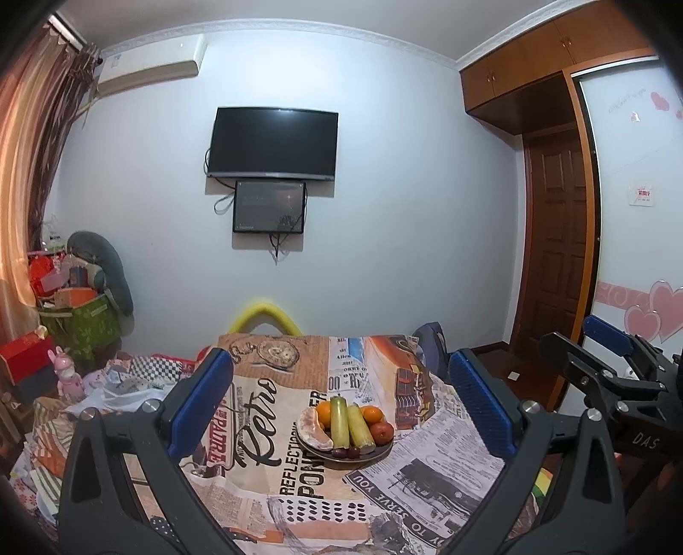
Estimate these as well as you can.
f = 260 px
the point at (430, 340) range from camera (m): 1.60
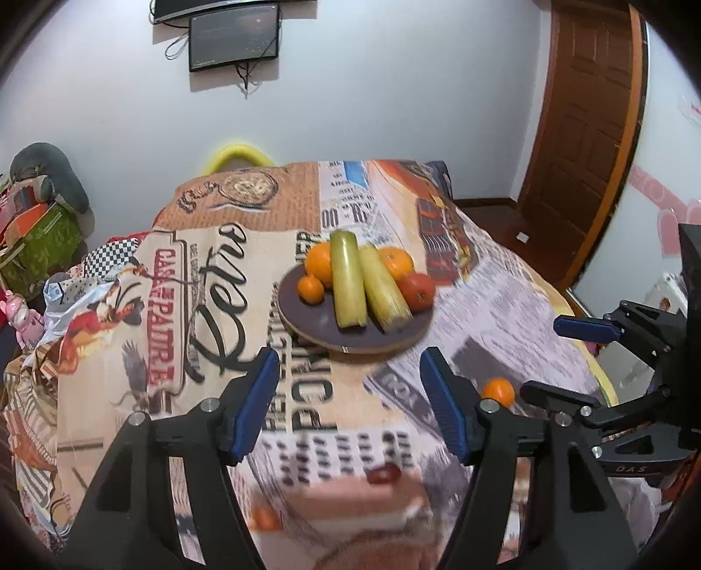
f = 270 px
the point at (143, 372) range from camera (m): 0.22
